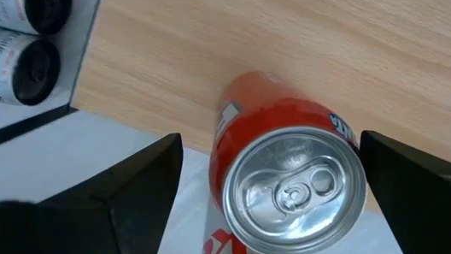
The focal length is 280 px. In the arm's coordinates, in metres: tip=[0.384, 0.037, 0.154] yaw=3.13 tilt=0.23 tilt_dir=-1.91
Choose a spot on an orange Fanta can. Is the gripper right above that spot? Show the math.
Orange Fanta can: at (287, 166)
Going straight down, the gripper lands at: (270, 149)
Gap right in the image ≈ 0.006 m
Gap up in the image ≈ -0.005 m
Image right, in the arm's axes = (cos(yaw), sin(yaw)) = (cos(3.13), sin(3.13)) = (-1.000, 0.012)
Image up, in the arm's axes = (-sin(yaw), cos(yaw)) = (-0.012, -1.000)
Move = gap right × image right + gap up × image up = 0.006 × (-1.000, 0.012) + (-0.005) × (-0.012, -1.000) = (-0.006, 0.005) m
New position = tip + move = (0.384, 0.037) + (-0.006, 0.005) = (0.378, 0.042) m
Length of the move = √((-0.006)² + 0.005²) = 0.008 m
Lined up (within 0.02 m)? 0.008 < 0.02, so yes
